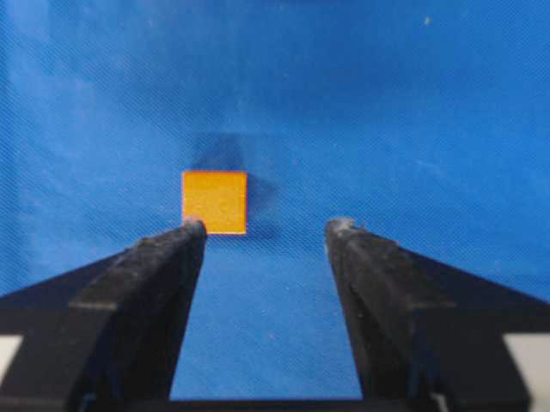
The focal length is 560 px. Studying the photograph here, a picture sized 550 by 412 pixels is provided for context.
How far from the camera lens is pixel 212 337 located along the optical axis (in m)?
0.25

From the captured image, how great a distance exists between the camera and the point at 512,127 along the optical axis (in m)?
0.25

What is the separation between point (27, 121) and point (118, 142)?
41 millimetres

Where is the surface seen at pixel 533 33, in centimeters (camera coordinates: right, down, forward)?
(11.7, -8.1, 24.9)

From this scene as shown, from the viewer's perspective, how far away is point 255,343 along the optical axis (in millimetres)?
254

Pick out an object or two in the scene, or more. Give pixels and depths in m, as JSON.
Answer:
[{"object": "block", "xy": [215, 202], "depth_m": 0.219}]

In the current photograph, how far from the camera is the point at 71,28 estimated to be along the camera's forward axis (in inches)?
9.67

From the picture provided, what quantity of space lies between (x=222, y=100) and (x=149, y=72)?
0.113 feet

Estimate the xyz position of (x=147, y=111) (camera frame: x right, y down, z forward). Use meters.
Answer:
(-0.055, -0.046, 0.247)

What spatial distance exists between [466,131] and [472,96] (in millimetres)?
16

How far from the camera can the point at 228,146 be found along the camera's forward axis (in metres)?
0.25

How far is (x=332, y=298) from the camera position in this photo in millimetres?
254

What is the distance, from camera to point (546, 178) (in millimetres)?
254

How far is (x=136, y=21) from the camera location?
246 millimetres

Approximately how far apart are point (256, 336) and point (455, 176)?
116mm
